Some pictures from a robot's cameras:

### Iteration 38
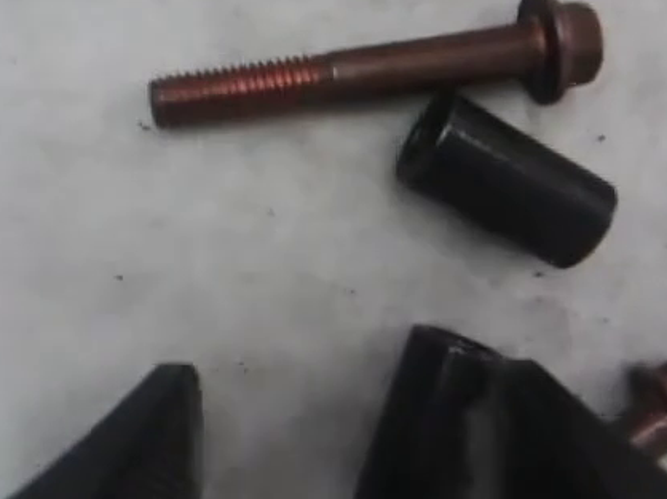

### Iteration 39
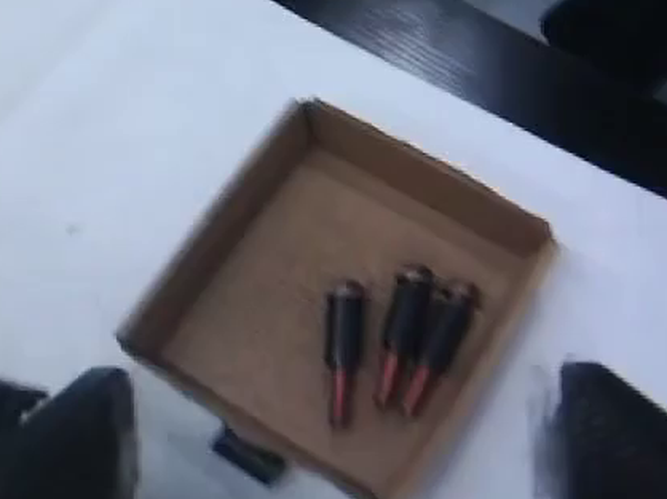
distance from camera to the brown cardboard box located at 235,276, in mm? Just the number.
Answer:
410
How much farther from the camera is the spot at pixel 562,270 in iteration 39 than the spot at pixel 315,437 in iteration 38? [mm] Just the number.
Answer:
270

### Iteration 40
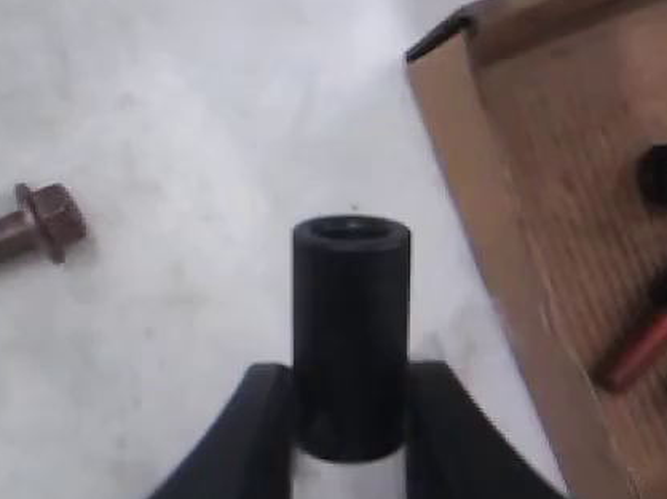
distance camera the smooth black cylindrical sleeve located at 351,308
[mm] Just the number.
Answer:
109
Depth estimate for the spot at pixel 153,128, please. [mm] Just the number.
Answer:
195
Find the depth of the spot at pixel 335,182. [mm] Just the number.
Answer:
208
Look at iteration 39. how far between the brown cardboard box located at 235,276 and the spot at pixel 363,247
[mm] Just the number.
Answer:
68
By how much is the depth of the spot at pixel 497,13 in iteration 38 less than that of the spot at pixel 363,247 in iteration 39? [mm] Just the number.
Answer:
275
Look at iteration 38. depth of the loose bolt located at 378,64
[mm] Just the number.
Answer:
128
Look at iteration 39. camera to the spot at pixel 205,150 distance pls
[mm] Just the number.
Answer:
434
